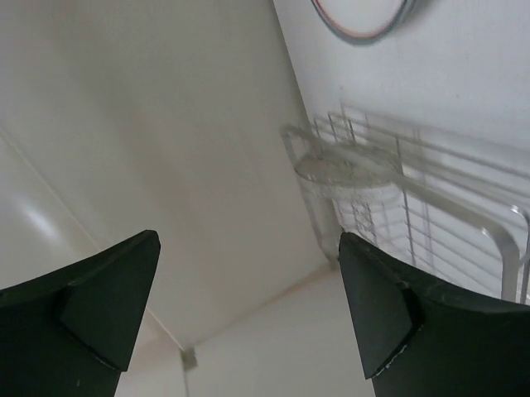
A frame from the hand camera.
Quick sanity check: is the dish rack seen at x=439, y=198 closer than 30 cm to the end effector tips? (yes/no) Yes.
